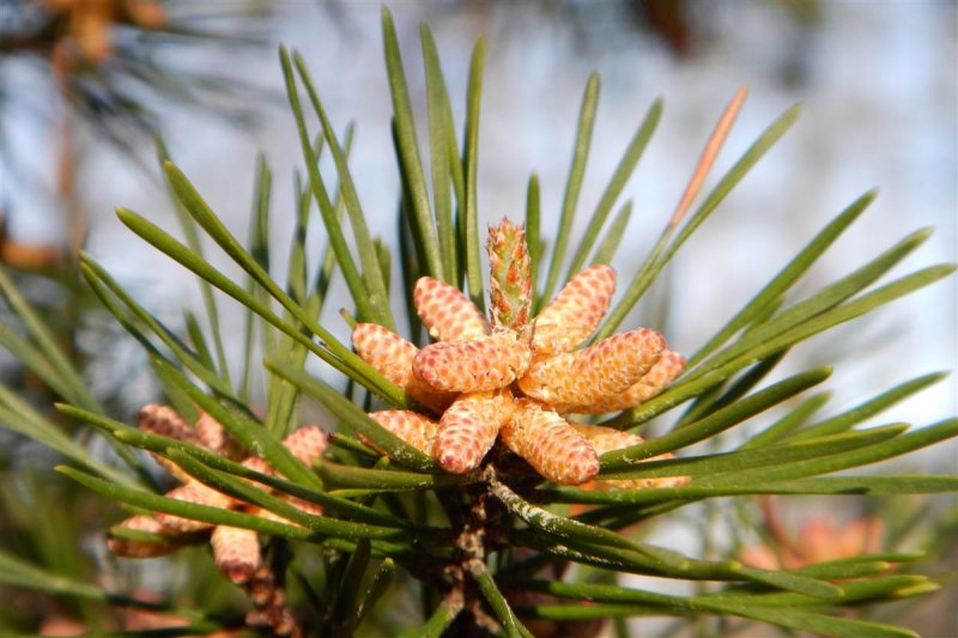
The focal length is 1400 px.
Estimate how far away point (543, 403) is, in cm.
11.6
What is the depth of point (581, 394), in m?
0.113
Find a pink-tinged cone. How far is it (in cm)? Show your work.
Pixel: (594, 369)
Edges: (523, 392), (665, 345)
Size in the image = √((665 − 523)² + (392 − 345)²) = 150 px
Real size ≈ 1.2 cm
Distance from the camera = focal length × real size ÷ size in the image = 1400 × 1.2 ÷ 150 = 11.2 cm
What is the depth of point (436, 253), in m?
0.125
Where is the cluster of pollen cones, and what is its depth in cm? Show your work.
Pixel: (520, 371)
Edges: (357, 352), (666, 386)
Size in the image = √((666 − 357)² + (386 − 352)²) = 311 px
Real size ≈ 2.5 cm
Distance from the camera = focal length × real size ÷ size in the image = 1400 × 2.5 ÷ 311 = 11.3 cm
